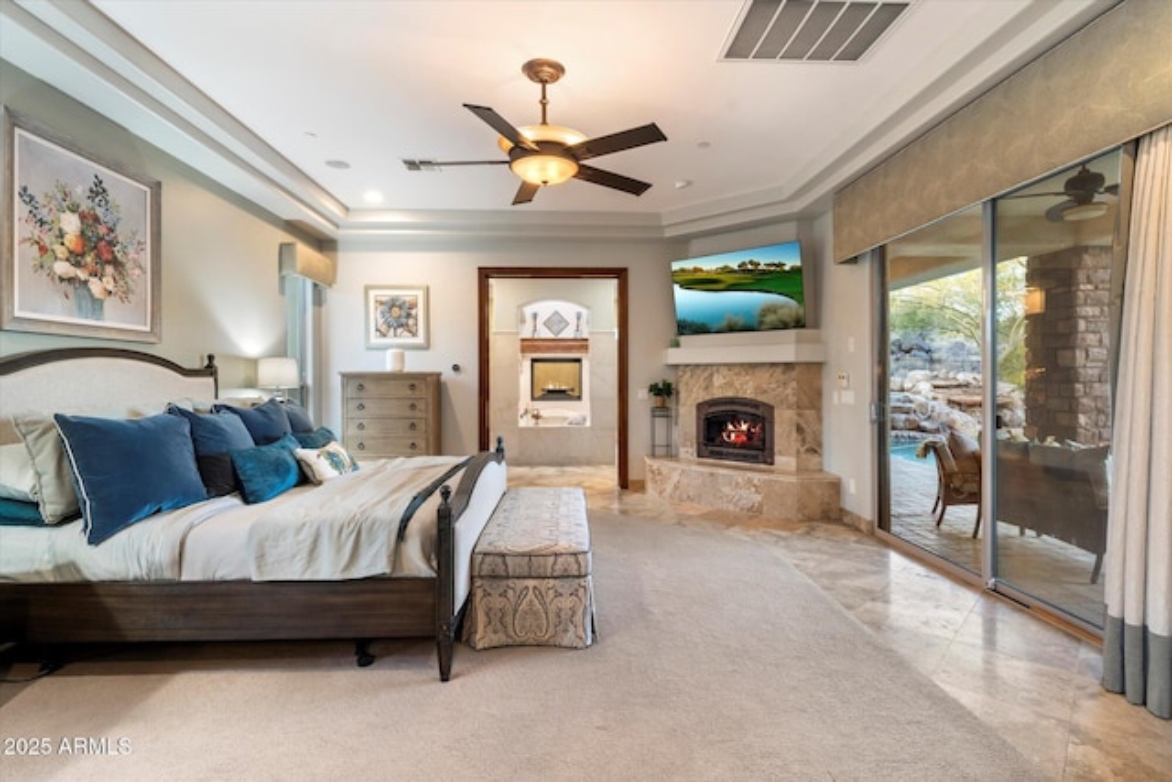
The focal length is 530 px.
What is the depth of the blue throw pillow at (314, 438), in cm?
363.1
